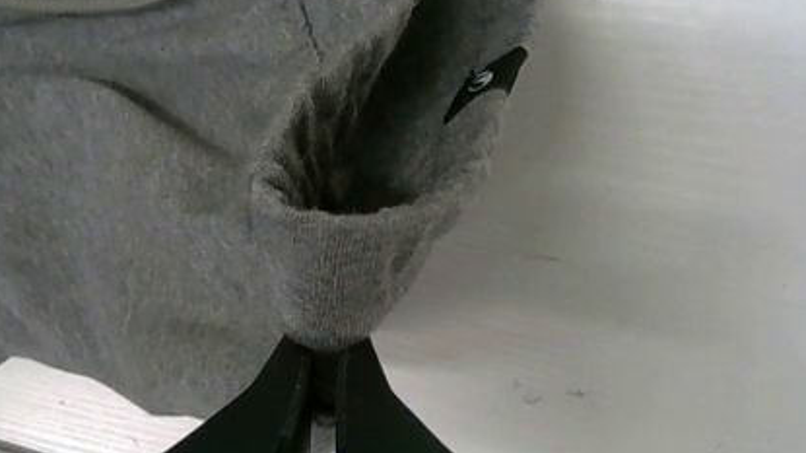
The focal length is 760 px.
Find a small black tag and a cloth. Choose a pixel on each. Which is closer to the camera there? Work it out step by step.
Small black tag: pixel (500, 72), depth ≈ 19.1 cm
Cloth: pixel (115, 197), depth ≈ 26.3 cm
Compare the depths: 19.1 < 26.3
Closer to the camera: small black tag
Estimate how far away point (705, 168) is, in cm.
21.4
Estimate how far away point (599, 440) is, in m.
0.267
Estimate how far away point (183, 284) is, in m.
0.267
